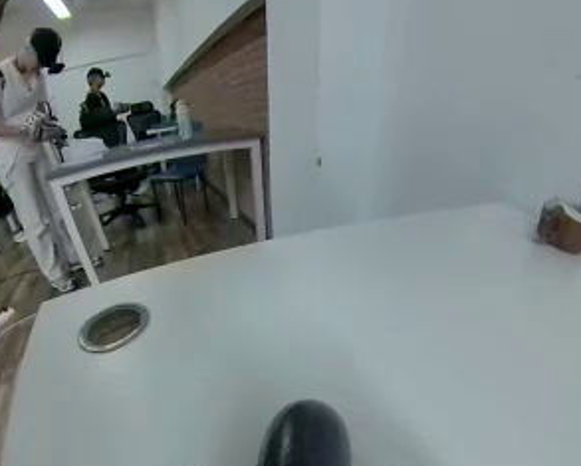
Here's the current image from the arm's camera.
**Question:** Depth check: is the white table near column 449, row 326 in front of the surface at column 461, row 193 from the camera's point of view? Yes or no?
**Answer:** yes

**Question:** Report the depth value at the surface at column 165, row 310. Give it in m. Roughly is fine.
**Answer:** about 0.27 m

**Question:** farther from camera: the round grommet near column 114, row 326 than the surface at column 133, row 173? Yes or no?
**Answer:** no

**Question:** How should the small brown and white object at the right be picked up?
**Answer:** Gently, by its sides

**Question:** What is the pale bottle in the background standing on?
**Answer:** On the background table

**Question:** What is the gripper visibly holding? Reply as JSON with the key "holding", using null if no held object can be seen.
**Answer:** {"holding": null}

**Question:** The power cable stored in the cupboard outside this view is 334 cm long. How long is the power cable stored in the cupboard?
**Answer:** The power cable is 334 cm long.

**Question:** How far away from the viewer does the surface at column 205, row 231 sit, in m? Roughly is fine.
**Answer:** about 2.76 m

